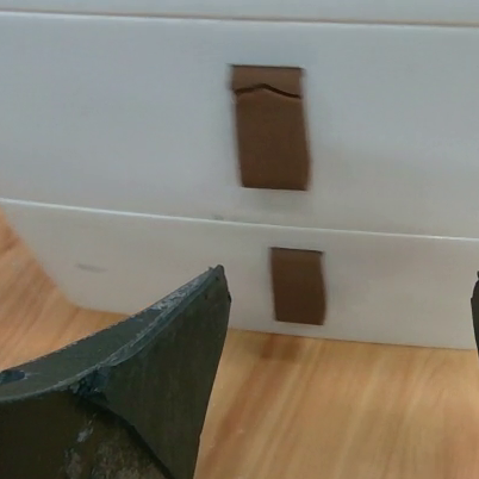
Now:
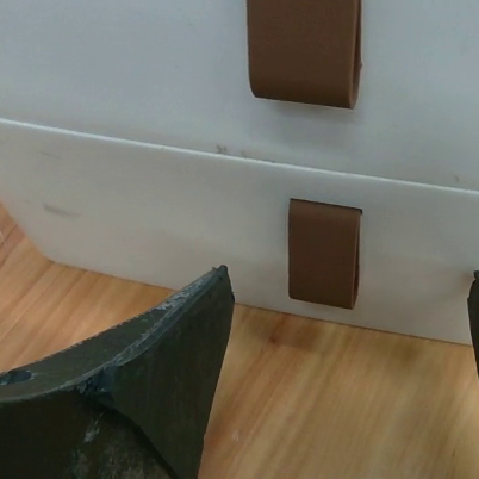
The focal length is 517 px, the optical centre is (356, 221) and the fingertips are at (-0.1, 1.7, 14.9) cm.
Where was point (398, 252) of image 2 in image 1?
[354, 280]
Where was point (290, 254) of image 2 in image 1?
[273, 286]
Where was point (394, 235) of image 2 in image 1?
[350, 268]
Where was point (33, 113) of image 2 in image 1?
[76, 200]
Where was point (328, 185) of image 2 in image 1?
[297, 236]
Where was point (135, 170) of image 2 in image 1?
[151, 235]
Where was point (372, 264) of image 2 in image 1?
[335, 290]
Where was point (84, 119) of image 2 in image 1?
[113, 202]
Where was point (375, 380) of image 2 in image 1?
[346, 380]
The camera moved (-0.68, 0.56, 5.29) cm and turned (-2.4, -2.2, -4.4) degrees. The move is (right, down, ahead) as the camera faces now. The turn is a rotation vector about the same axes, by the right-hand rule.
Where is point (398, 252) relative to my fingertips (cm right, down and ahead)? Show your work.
In image 1: (354, 280)
Lens distortion: small
With the camera's turn undone = (354, 280) rotated by (2.4, 2.2, 4.4) degrees = (370, 259)
Disparity in x = 370 - 398 = -28 px
Pixels from centre = 370 - 356 = 14 px
Depth = (focal length * move right - pixels from centre * move ahead) / disparity = (517 * (-0.68) - 14 * 5.29) / (-28) = (-351.56 - 74.06) / (-28) = -425.62 / (-28) = 15.2 cm
Right of the camera = (x - centre x) * depth / focal length = (398 - 356) * 15.2 / 517 = 1.2 cm
Down from the camera = (y - centre y) * depth / focal length = (252 - 221) * 15.2 / 517 = 0.9 cm
From the fingertips = (right, down, depth) - fingertips = (1.2, 0.9, 15.2) - (-0.1, 1.7, 14.9) = (1.3, -0.8, 0.3) cm
If I closed now, would that point be between the fingertips? maybe
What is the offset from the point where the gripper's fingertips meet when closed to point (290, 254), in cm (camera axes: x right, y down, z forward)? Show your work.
In image 1: (273, 286)
Lens distortion: small
With the camera's turn undone = (273, 286) rotated by (2.4, 2.2, 4.4) degrees = (290, 258)
Disparity in y = 258 - 254 = 4 px, too small to triangulate
Depth: about 15.0 cm
Right of the camera = (x - centre x) * depth / focal length = (290 - 356) * 15.0 / 517 = -1.9 cm
Down from the camera = (y - centre y) * depth / focal length = (254 - 221) * 15.0 / 517 = 1.0 cm
From the fingertips = (right, down, depth) - fingertips = (-1.9, 1.0, 15.0) - (-0.1, 1.7, 14.9) = (-1.8, -0.7, 0.1) cm
If I closed now, would that point be between the fingertips? maybe
